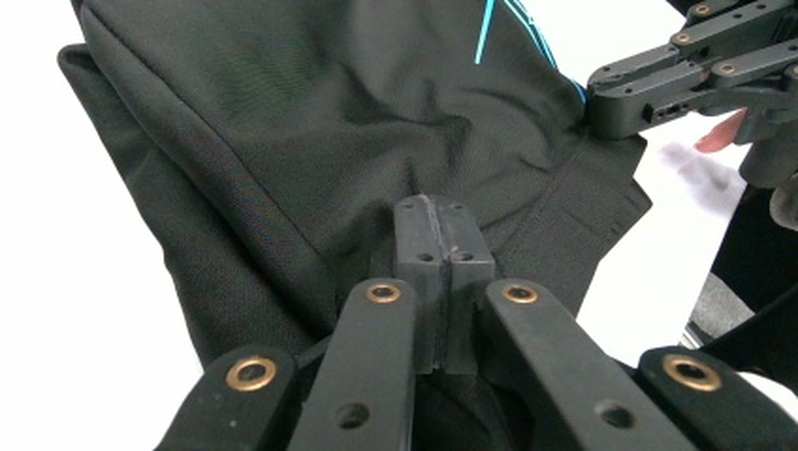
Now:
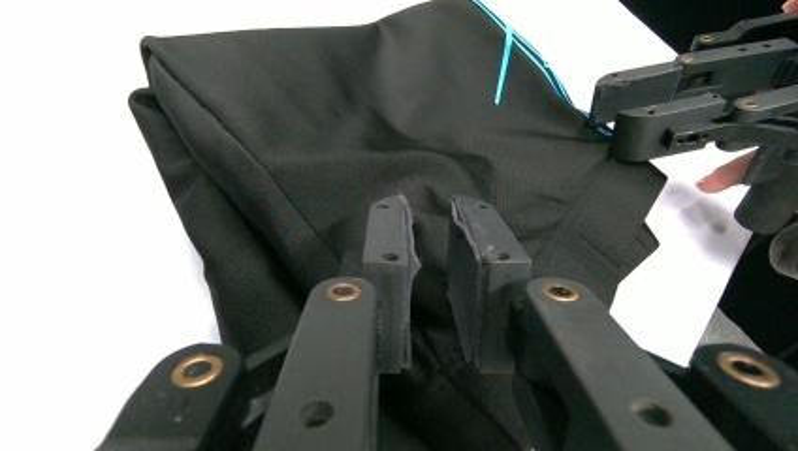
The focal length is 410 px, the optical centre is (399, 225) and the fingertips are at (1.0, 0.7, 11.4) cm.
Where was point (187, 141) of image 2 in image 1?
[133, 111]
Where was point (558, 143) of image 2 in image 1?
[540, 110]
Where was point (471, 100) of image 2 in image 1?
[450, 59]
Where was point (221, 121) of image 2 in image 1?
[171, 86]
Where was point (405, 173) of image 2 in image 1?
[384, 148]
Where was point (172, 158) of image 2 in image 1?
[117, 128]
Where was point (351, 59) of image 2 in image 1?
[322, 9]
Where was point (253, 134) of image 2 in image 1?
[210, 102]
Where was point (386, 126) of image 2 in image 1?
[363, 91]
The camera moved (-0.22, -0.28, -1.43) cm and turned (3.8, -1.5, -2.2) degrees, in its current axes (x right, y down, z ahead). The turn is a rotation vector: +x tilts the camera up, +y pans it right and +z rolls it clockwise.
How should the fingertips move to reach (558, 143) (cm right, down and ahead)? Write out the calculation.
In image 1: (540, 110)
Lens distortion: small
With the camera's turn undone = (540, 110) rotated by (-3.8, 1.5, 2.2) degrees = (554, 144)
Parallax in x = 554 - 558 = -4 px, too small to triangulate
Estimated depth ≈ 19.1 cm
Right of the camera = (x - centre x) · depth / focal length = (558 - 399) · 19.1 / 410 = 7.4 cm
Down from the camera = (y - centre y) · depth / focal length = (143 - 225) · 19.1 / 410 = -3.8 cm
From the fingertips = (right, down, depth) - fingertips = (7.4, -3.8, 19.1) - (1.0, 0.7, 11.4) = (6.4, -4.5, 7.7) cm
If I closed now, would that point be between the fingertips? no
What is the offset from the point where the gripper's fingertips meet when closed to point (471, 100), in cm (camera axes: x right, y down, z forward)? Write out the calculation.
In image 1: (450, 59)
Lens distortion: small
With the camera's turn undone = (450, 59) rotated by (-3.8, 1.5, 2.2) degrees = (465, 92)
Parallax in y = 92 - 100 = -8 px, too small to triangulate
Estimated depth ≈ 19.3 cm
Right of the camera = (x - centre x) · depth / focal length = (471 - 399) · 19.3 / 410 = 3.4 cm
Down from the camera = (y - centre y) · depth / focal length = (100 - 225) · 19.3 / 410 = -5.9 cm
From the fingertips = (right, down, depth) - fingertips = (3.4, -5.9, 19.3) - (1.0, 0.7, 11.4) = (2.4, -6.6, 7.9) cm
If I closed now, would that point be between the fingertips? no
